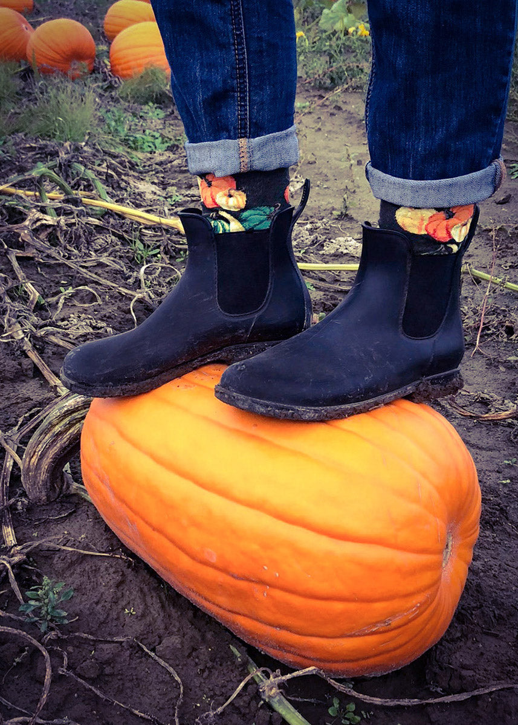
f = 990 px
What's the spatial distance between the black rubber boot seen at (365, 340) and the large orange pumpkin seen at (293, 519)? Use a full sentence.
The distance separating the black rubber boot seen at (365, 340) and the large orange pumpkin seen at (293, 519) is roughly 0.224 m.
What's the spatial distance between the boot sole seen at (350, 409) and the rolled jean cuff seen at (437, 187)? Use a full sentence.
The distance separating the boot sole seen at (350, 409) and the rolled jean cuff seen at (437, 187) is roughly 0.257 m.
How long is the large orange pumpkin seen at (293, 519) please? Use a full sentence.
In real life, the large orange pumpkin seen at (293, 519) is about 0.438 m long.
